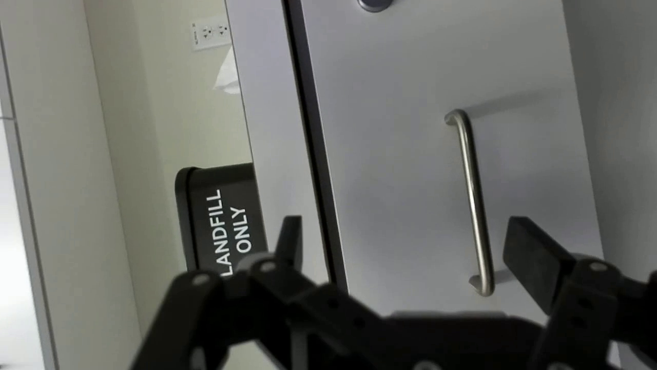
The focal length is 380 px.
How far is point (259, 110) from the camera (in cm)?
25.8
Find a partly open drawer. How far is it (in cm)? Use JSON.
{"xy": [411, 170], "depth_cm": 24.2}
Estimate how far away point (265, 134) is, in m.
0.258
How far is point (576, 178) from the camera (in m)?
0.233
